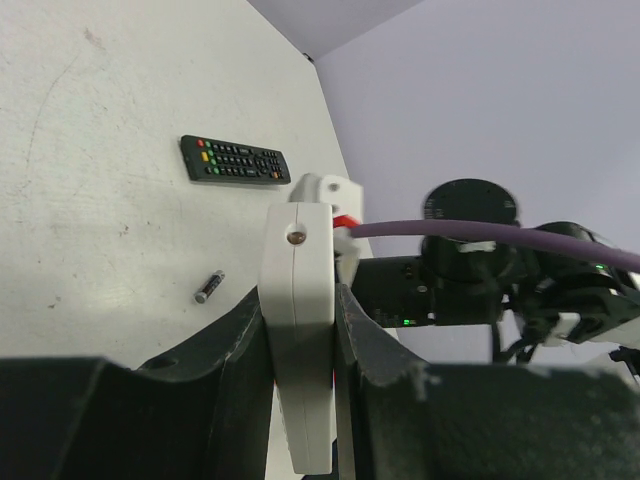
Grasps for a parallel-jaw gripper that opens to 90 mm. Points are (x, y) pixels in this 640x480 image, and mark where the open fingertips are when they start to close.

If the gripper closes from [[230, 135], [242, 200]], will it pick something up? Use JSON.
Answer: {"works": true}

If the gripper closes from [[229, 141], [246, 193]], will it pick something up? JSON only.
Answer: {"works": true}

